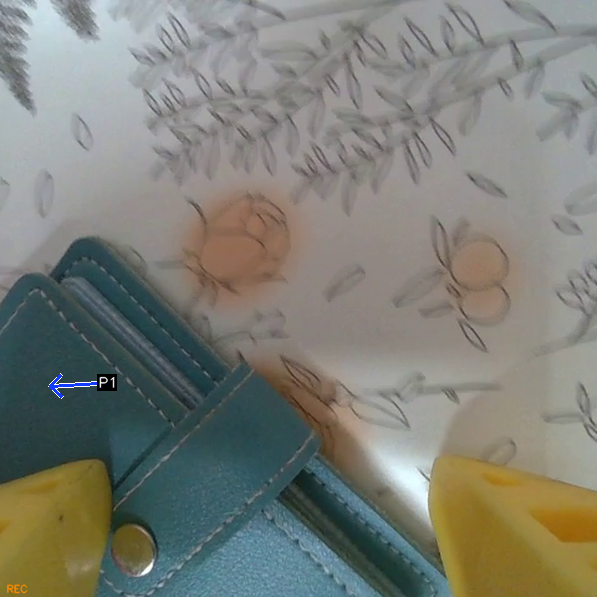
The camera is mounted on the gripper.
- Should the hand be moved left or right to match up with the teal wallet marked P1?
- Left
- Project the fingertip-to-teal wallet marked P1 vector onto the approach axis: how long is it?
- 0.009 metres
